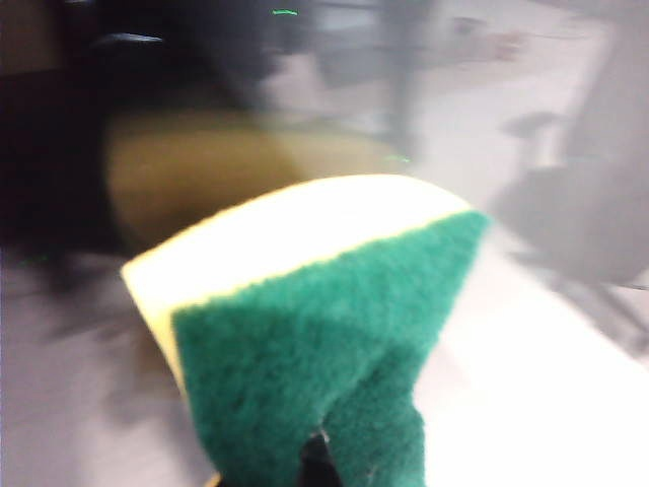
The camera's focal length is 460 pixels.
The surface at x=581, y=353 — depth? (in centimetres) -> roughly 68.3 centimetres
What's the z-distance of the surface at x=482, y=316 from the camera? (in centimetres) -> roughly 74.2 centimetres
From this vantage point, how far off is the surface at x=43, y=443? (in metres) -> roughly 0.578 metres
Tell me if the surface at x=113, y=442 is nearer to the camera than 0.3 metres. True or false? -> false
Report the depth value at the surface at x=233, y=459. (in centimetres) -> roughly 7.7 centimetres
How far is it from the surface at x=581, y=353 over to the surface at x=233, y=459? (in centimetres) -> roughly 72.8 centimetres
